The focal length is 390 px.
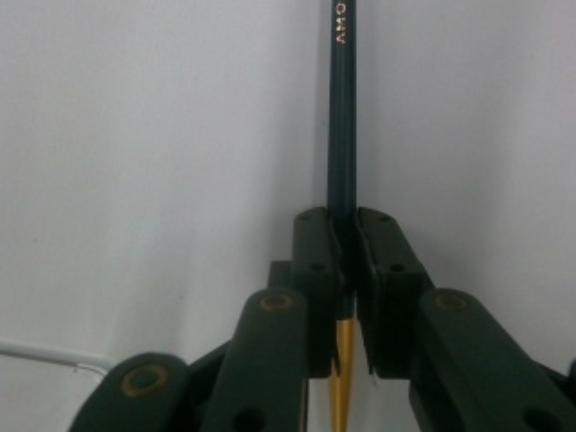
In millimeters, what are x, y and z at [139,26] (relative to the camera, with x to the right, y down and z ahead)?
(-40, -51, 105)

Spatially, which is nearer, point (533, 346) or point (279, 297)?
point (279, 297)

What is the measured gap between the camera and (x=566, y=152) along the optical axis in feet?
0.357

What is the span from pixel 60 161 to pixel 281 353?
0.089 meters

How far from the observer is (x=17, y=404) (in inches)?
4.53

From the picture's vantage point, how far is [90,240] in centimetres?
11.3

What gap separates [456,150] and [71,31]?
0.362 ft

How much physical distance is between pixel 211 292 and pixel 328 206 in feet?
0.142

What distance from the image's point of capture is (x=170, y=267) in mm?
114

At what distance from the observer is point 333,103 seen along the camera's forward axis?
0.343 feet

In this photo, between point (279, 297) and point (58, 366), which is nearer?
point (279, 297)

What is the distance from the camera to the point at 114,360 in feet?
0.384

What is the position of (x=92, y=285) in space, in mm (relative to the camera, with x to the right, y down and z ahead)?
(-56, 20, 114)

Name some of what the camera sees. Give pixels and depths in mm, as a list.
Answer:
- dark pencil (342,116): 103 mm

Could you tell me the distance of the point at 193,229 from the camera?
11.2 centimetres

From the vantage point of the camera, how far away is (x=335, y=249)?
0.086 m
